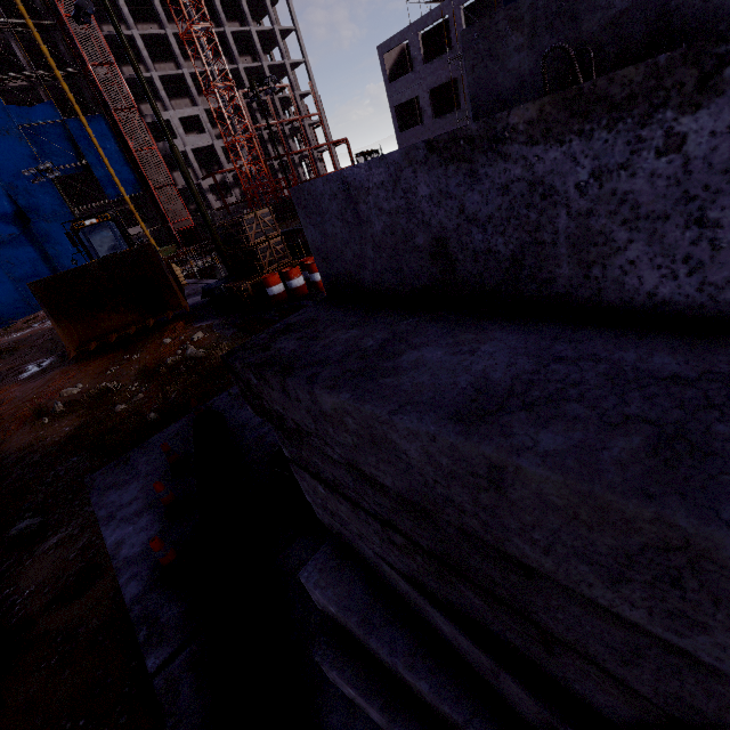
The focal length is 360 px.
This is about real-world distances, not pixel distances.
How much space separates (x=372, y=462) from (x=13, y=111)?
54337mm

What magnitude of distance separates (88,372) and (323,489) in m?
12.3

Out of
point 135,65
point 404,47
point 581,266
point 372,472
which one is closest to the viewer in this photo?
point 581,266

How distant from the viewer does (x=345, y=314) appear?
59.6 inches

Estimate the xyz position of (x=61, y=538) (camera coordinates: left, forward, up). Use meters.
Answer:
(3.87, 4.65, -2.22)

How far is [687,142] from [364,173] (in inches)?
33.8

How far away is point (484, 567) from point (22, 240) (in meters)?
52.3

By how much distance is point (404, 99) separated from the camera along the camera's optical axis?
1318 inches

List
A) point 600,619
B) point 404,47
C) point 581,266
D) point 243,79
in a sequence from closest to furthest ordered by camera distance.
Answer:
point 600,619 < point 581,266 < point 404,47 < point 243,79

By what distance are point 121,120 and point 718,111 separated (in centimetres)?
5500

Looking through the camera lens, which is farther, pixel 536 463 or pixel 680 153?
pixel 680 153

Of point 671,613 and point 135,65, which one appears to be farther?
point 135,65

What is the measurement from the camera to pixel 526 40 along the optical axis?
2018 mm

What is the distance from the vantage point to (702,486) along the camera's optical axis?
0.49m

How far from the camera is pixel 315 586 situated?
1.82m

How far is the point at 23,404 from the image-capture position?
33.5 feet

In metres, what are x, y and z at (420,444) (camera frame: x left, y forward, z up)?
(-0.12, 0.80, -0.17)

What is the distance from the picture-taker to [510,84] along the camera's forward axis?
2.16 meters

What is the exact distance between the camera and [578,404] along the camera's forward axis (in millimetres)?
686

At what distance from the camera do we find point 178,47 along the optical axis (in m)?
48.4

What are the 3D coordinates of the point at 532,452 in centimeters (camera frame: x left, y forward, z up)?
(-28, 62, -15)

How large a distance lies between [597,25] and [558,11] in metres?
0.21

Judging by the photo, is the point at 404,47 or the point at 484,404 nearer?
the point at 484,404
